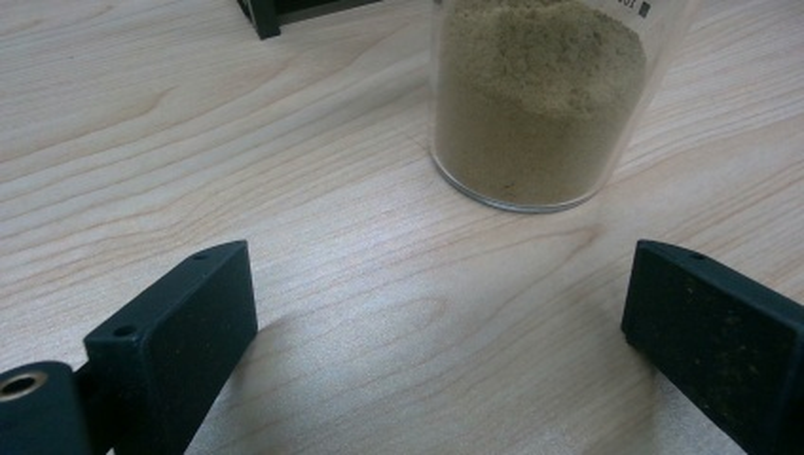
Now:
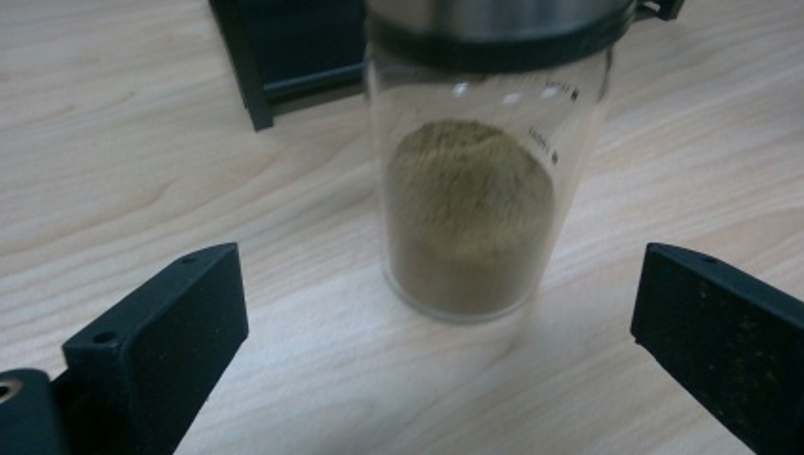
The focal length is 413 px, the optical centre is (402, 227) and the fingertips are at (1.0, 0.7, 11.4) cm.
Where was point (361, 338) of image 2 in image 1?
[418, 234]
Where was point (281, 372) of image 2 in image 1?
[331, 273]
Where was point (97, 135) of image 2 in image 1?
[73, 48]
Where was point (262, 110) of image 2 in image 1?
[270, 18]
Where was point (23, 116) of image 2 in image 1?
out of view
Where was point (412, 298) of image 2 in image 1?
[472, 190]
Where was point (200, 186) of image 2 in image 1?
[204, 94]
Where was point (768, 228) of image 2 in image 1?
out of view
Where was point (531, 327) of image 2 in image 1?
[611, 215]
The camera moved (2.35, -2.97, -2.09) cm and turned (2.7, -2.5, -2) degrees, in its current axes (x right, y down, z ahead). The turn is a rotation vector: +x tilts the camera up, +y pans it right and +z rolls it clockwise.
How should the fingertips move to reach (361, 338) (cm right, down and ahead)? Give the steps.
In image 1: (418, 234)
Lens distortion: small
Without the rotation = (418, 234) rotated by (-2.7, 2.5, 2) degrees = (436, 254)
Disparity in y = 254 - 338 = -84 px
Pixels from centre = 254 - 227 = 27 px
Depth = (focal length * move down - pixels from centre * move ahead) / disparity = (413 * (-2.97) - 27 * (-2.09)) / (-84) = (-1226.61 - (-56.43)) / (-84) = -1170.18 / (-84) = 13.9 cm
Right of the camera = (x - centre x) * depth / focal length = (361 - 402) * 13.9 / 413 = -1.4 cm
Down from the camera = (y - centre y) * depth / focal length = (338 - 227) * 13.9 / 413 = 3.7 cm
From the fingertips = (right, down, depth) - fingertips = (-1.4, 3.7, 13.9) - (1.0, 0.7, 11.4) = (-2.4, 3.0, 2.5) cm
Would the fingertips close on that exact spot? no
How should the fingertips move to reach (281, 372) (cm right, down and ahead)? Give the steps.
In image 1: (331, 273)
Lens distortion: small
Without the rotation = (331, 273) rotated by (-2.7, 2.5, 2) degrees = (347, 290)
Disparity in y = 290 - 372 = -82 px
Pixels from centre = 290 - 227 = 63 px
Depth = (focal length * move down - pixels from centre * move ahead) / disparity = (413 * (-2.97) - 63 * (-2.09)) / (-82) = (-1226.61 - (-131.67)) / (-82) = -1094.94 / (-82) = 13.4 cm
Right of the camera = (x - centre x) * depth / focal length = (281 - 402) * 13.4 / 413 = -3.9 cm
Down from the camera = (y - centre y) * depth / focal length = (372 - 227) * 13.4 / 413 = 4.7 cm
From the fingertips = (right, down, depth) - fingertips = (-3.9, 4.7, 13.4) - (1.0, 0.7, 11.4) = (-4.9, 4.0, 2.0) cm
Would the fingertips close on that exact spot? no
